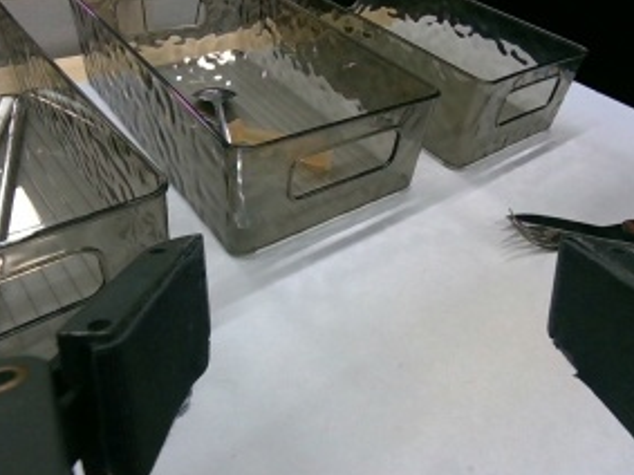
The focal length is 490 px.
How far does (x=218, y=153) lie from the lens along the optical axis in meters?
0.247

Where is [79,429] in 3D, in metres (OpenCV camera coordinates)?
(-0.032, 0.026, 0.068)

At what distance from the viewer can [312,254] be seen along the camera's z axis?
297 millimetres

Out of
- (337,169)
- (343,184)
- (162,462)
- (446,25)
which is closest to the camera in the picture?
(162,462)

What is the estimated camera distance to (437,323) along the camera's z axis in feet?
0.876

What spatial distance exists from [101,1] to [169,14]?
5.9cm

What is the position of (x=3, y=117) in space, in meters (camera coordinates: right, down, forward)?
(-0.223, -0.086, 0.355)

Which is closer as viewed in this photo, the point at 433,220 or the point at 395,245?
the point at 395,245

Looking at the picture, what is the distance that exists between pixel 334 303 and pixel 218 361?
70 millimetres

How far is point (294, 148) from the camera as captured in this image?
0.833 feet

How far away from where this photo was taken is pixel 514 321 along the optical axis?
27.3cm

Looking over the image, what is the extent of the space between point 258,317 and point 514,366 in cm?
13.7

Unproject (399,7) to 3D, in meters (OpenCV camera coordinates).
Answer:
(0.096, -0.264, 0.549)

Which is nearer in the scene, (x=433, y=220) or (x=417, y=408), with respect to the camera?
(x=417, y=408)

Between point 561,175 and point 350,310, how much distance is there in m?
0.241

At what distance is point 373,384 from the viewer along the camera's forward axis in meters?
0.237

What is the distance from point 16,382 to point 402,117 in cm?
26.3

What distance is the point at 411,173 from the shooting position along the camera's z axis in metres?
0.346

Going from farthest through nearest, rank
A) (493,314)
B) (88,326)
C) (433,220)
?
(433,220) → (493,314) → (88,326)

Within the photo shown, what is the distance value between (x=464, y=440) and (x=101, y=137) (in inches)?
9.18

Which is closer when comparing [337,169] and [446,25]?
[337,169]

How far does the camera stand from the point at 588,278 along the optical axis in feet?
0.265

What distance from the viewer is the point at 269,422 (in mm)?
218
